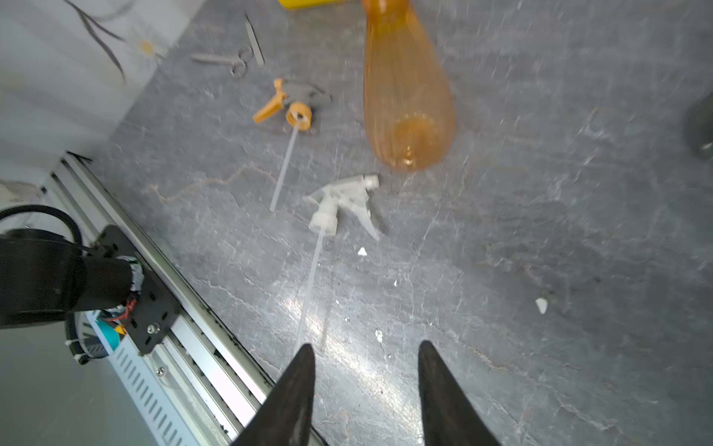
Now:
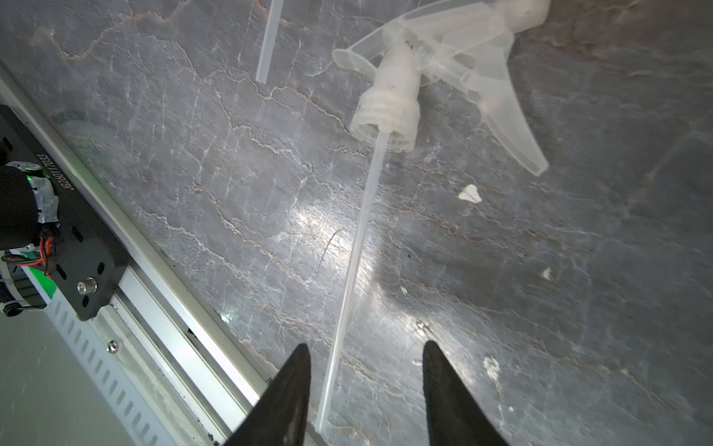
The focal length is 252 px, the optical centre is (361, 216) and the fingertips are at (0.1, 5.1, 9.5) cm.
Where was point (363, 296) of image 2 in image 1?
[318, 308]
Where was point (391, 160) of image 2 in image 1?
[329, 240]
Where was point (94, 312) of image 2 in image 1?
[151, 348]
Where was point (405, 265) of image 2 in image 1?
[337, 289]
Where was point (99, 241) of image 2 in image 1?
[167, 298]
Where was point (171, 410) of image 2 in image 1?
[196, 411]
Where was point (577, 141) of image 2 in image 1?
[398, 227]
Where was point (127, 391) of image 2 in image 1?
[163, 407]
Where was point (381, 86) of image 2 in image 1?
[320, 210]
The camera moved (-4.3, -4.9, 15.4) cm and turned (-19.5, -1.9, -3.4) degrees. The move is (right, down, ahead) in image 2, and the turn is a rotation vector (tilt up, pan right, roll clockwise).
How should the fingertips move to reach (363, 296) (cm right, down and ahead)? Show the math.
Match in image 1: (318, 308)
Lens distortion: small, but non-square pixels can throw off triangulation
Depth by eye ≈ 14.6 cm
Right of the camera ≈ 0.1 cm
Down from the camera ≈ 4.3 cm
From the fingertips = (right, down, depth) - fingertips = (0.1, 4.3, 14.6) - (0.1, 5.1, 9.5) = (0.0, -0.8, 5.1) cm
Between the fingers? no
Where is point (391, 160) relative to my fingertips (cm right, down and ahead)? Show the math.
Match in image 1: (329, 240)
Lens distortion: small
Without the rotation = (329, 240) rotated by (19.5, 1.9, 3.4) degrees = (338, 151)
Parallax in x = 338 - 391 = -53 px
Pixels from centre = 338 - 361 = -23 px
Depth = (focal length × move right - pixels from centre × move ahead) / parallax = (252 × (-4.3) - (-23) × 15.4) / (-53) = (-1083.6 - (-354.2)) / (-53) = -729.4 / (-53) = 13.8 cm
Right of the camera ≈ 1.7 cm
Down from the camera ≈ -2.8 cm
From the fingertips = (right, down, depth) - fingertips = (1.7, -2.8, 13.8) - (0.1, 5.1, 9.5) = (1.6, -7.9, 4.3) cm
Between the fingers? no
